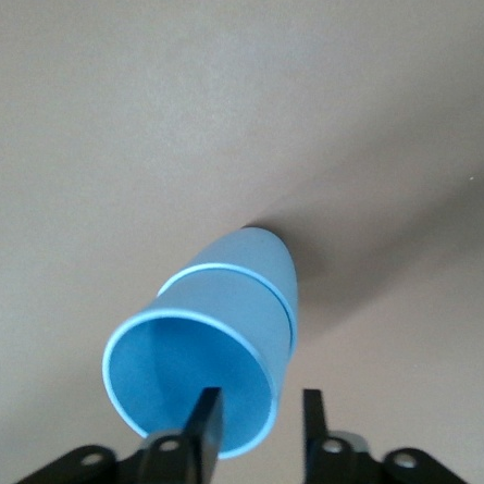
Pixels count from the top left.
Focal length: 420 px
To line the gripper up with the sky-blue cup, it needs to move 0.050m left.
